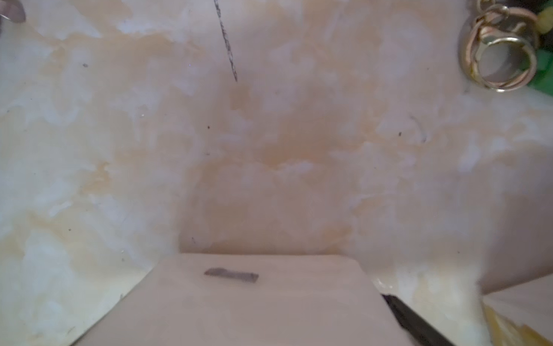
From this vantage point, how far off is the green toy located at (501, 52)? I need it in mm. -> ~121mm
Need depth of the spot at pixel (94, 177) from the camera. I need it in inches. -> ~4.5in
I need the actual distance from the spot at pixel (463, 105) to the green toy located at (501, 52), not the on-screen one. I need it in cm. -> ~2.6cm
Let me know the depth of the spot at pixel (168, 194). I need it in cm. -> ~11.7cm
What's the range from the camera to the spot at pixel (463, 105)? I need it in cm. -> ~12.3cm
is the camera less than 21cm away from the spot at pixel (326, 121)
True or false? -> true
